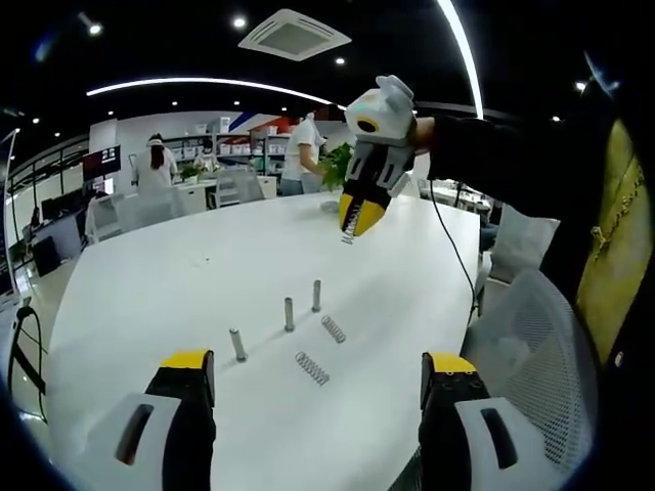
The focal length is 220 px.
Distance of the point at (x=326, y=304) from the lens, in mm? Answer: approximately 391 millimetres
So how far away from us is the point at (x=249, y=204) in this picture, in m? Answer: approximately 1.205 metres
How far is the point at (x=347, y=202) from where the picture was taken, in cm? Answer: approximately 27.4 centimetres
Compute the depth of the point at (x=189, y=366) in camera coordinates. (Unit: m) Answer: approximately 0.076 metres
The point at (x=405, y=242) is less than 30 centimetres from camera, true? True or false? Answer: false
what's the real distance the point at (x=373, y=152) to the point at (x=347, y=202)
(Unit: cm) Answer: approximately 7.6 centimetres
